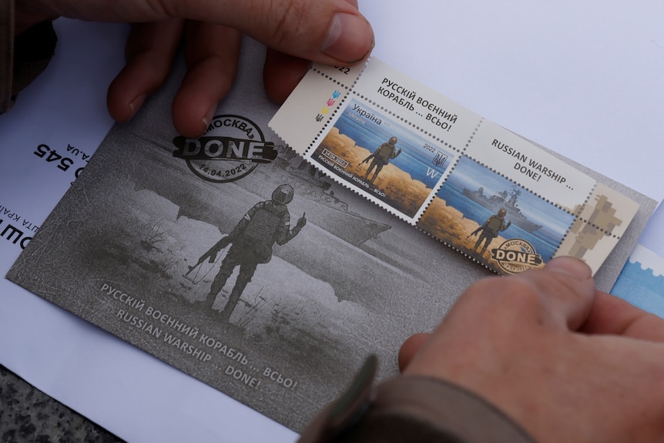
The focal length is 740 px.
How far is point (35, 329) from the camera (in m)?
0.196
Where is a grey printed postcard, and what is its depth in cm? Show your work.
Pixel: (243, 257)
Endpoints: (54, 211), (608, 285)
Span in pixels = √((608 − 54)² + (285 − 211)²) = 559 px
Actual span ≈ 15.0 cm
Depth = focal length × actual span / span in pixels = 740 × 15.0 / 559 = 19.9 cm
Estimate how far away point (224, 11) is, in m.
0.183
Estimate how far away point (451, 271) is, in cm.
19.6
